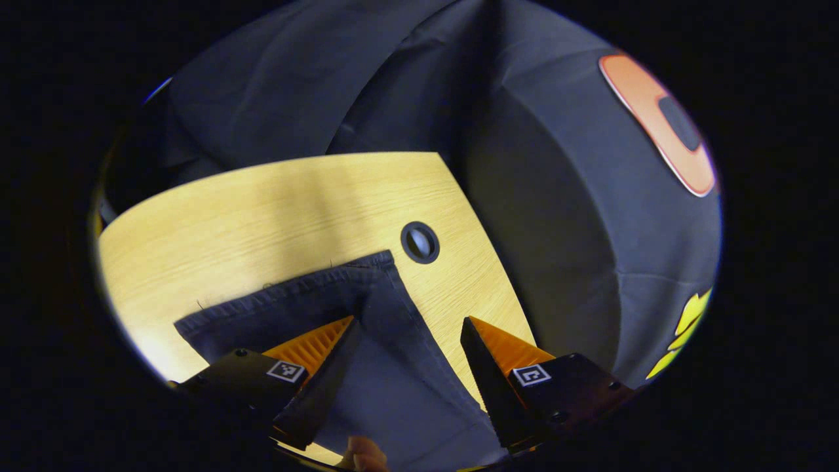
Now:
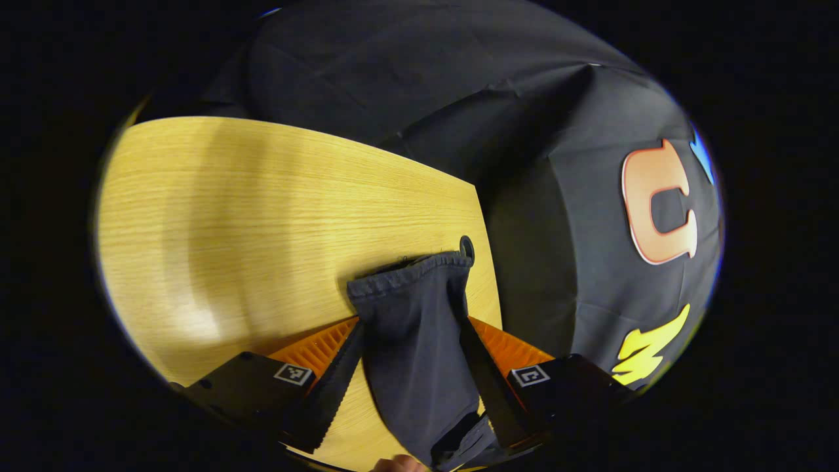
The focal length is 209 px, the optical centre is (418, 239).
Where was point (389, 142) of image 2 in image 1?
[340, 140]
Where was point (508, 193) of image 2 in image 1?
[475, 147]
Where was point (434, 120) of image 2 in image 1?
[372, 100]
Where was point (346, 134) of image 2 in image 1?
[305, 148]
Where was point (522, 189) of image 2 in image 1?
[489, 136]
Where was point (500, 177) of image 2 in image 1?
[462, 132]
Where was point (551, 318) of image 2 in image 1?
[587, 300]
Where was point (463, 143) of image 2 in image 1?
[410, 110]
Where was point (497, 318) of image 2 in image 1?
[510, 312]
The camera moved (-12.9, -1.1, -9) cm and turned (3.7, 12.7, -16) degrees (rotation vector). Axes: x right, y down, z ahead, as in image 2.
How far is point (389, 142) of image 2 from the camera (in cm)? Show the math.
Same point in image 1: (340, 140)
Lens distortion: too large to triangulate
Depth by eye ≈ 56.6 cm
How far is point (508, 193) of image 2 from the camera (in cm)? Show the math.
Same point in image 1: (475, 147)
Lens distortion: too large to triangulate
Depth by eye ≈ 40.9 cm
